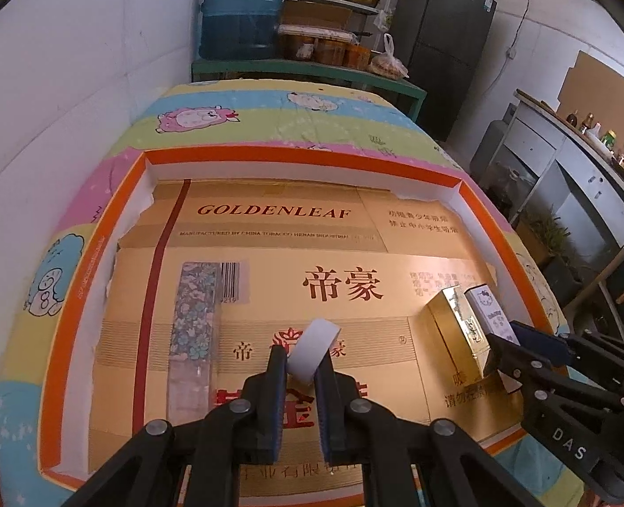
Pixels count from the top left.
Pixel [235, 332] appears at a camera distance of thirteen centimetres.
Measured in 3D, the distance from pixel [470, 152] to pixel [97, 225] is two hundred thirty-three centimetres.
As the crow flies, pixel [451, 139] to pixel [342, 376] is two hundred forty-five centimetres.
